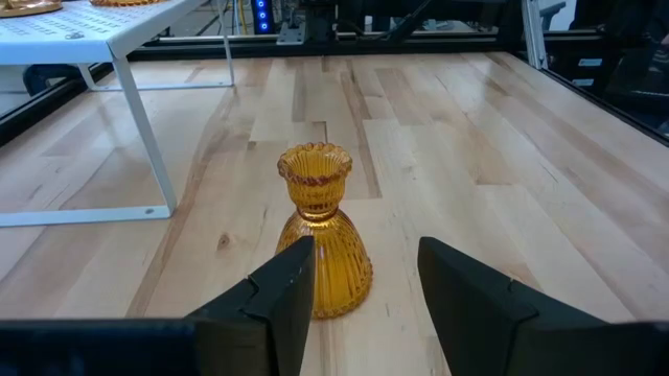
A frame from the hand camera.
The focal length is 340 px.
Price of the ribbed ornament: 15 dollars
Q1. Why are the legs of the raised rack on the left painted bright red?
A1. They're white, not red.

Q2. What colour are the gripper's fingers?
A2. Black

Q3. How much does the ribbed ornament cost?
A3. The ribbed ornament costs 15 dollars.

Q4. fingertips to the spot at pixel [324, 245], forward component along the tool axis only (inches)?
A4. 2.7

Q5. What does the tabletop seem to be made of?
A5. The tabletop seems to be made of wood.

